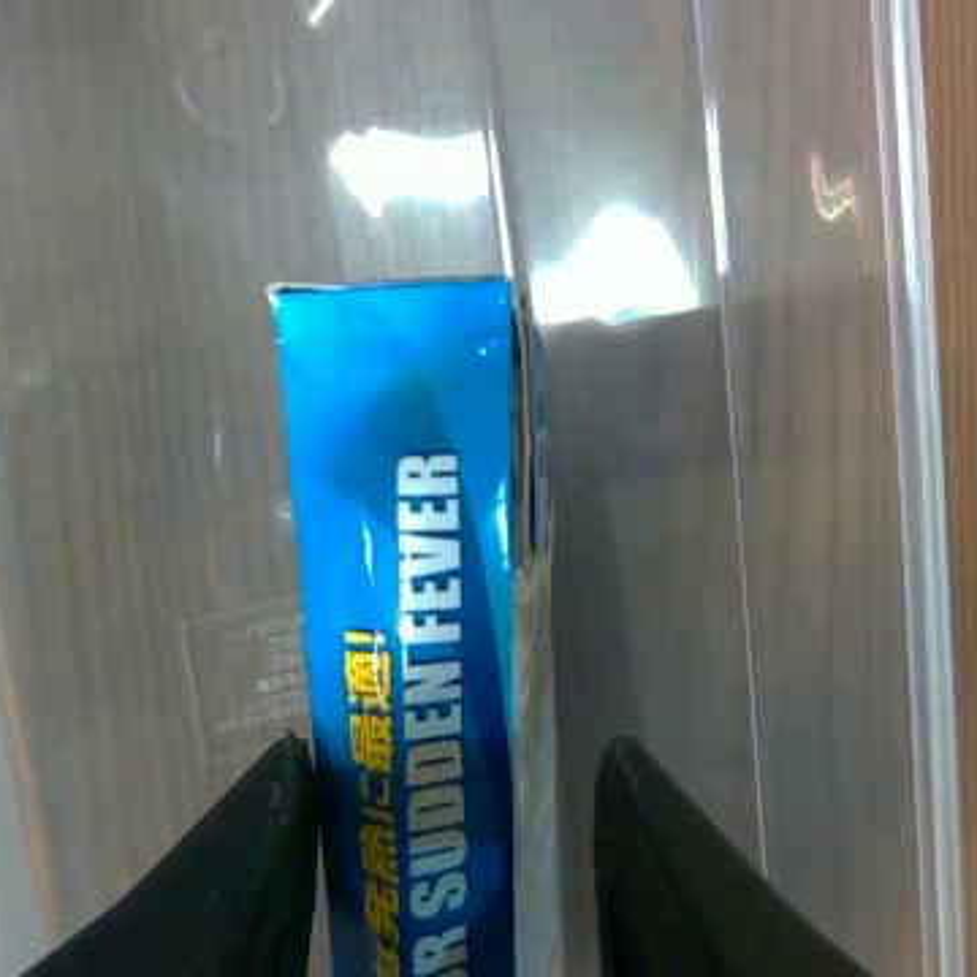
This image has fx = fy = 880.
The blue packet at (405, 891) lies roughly 16 mm from the fingertips.
